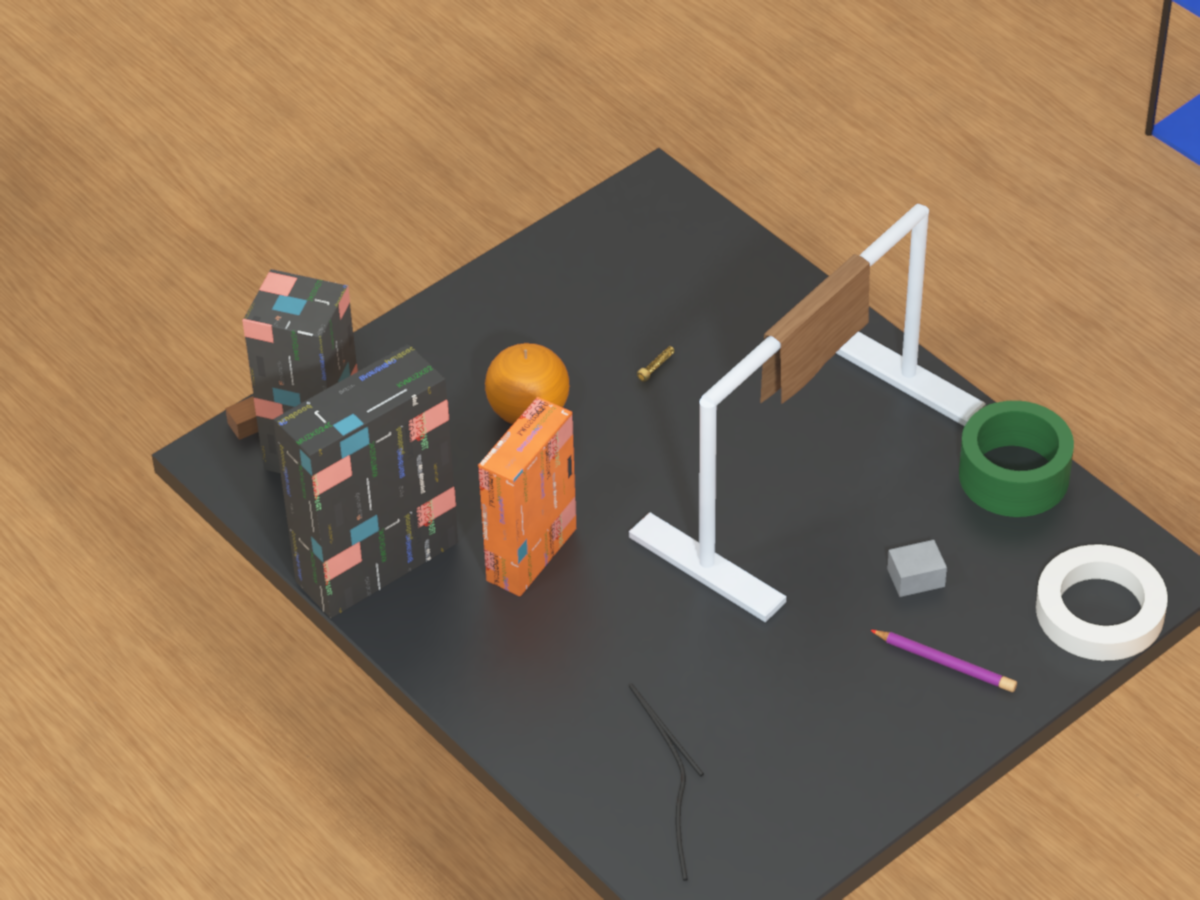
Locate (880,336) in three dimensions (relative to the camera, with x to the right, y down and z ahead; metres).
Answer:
(0.275, -0.111, 3.144)

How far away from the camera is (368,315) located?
4.085m

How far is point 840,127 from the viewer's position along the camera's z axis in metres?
4.308

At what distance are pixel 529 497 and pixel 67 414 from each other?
4.175 feet

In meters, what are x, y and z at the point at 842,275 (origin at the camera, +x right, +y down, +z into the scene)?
(0.217, -0.156, 2.868)

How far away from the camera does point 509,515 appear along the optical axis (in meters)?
2.852

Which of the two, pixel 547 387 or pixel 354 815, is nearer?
pixel 547 387

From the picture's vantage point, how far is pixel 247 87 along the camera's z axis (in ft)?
14.388

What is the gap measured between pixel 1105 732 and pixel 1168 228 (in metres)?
0.833

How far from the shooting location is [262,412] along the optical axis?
297.9 centimetres

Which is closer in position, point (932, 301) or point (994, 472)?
point (994, 472)

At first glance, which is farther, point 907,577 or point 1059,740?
point 1059,740

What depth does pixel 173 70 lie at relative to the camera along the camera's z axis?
4.412m

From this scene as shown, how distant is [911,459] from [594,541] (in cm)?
31.5

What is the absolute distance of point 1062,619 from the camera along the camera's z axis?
2869 mm

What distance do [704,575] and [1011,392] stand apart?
3.739 feet

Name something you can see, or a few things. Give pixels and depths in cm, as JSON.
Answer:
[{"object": "box", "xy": [528, 495], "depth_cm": 285.4}]

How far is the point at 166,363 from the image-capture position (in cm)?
403.5
